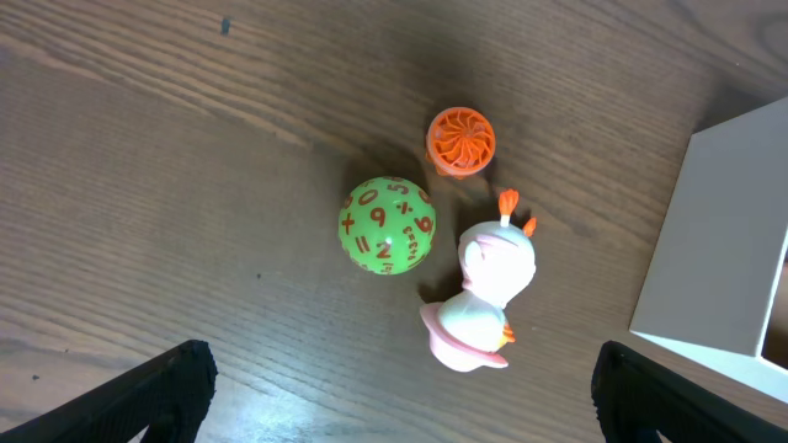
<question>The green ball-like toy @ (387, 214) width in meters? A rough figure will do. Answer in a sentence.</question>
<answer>A grasp on the green ball-like toy @ (387, 214) requires a jaw opening of about 0.06 m.</answer>
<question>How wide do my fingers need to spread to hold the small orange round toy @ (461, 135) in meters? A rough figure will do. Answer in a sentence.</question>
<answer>The small orange round toy @ (461, 135) is roughly 0.05 m across.</answer>
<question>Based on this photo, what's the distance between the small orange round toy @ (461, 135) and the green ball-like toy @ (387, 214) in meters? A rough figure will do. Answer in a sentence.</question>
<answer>The direct distance between the small orange round toy @ (461, 135) and the green ball-like toy @ (387, 214) works out to 0.10 m.</answer>
